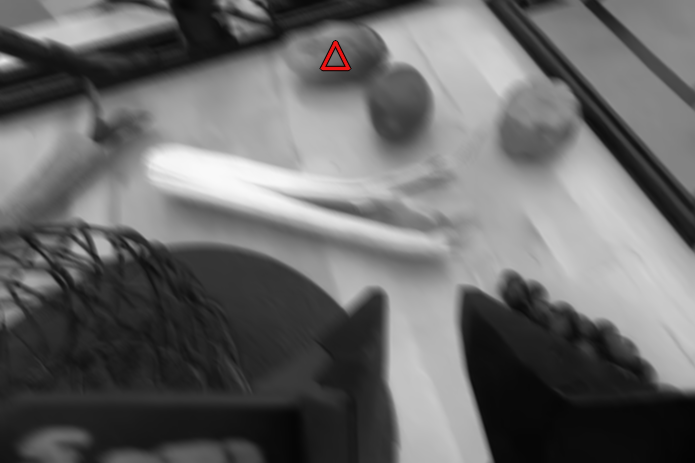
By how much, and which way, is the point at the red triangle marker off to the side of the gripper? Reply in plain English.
For the fingers to line up with the point at the red triangle marker, the hand should shift 6.0 centimetres to the left.
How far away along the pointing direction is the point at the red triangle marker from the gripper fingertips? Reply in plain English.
Looking down the gripper's axis, the fingertips are behind the point at the red triangle marker by 39.2 centimetres.
